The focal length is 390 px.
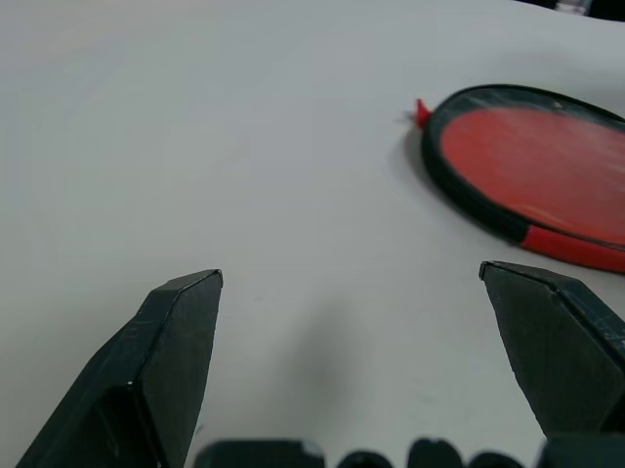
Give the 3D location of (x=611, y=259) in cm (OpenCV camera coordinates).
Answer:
(14.9, 1.2, 18.8)

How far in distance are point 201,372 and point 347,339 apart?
0.077 meters

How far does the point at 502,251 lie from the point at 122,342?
0.614ft

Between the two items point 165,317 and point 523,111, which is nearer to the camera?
point 165,317

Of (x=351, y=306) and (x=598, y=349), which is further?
(x=351, y=306)

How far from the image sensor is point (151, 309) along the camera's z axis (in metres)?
0.072

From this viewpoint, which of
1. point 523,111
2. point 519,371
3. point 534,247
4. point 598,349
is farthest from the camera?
point 523,111

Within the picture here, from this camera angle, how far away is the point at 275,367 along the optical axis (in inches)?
5.52

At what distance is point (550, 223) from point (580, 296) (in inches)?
5.73

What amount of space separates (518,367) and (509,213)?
130 mm

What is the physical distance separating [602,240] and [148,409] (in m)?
0.217

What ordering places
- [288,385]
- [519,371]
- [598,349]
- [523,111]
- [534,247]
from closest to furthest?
[598,349] < [519,371] < [288,385] < [534,247] < [523,111]

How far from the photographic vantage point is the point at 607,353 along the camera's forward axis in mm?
61

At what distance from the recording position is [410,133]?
0.266m

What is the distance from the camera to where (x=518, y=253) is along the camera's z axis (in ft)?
0.650

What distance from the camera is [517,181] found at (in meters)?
0.220

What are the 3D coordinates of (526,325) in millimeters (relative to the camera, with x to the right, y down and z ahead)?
(47, 20, 83)

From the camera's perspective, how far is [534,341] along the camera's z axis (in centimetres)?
8.0

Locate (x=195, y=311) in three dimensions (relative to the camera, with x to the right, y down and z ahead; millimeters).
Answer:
(-25, 16, 82)

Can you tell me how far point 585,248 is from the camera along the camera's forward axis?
7.44 inches

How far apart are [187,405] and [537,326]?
0.237 feet

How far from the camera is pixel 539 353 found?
0.256 ft

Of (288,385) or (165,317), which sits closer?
(165,317)
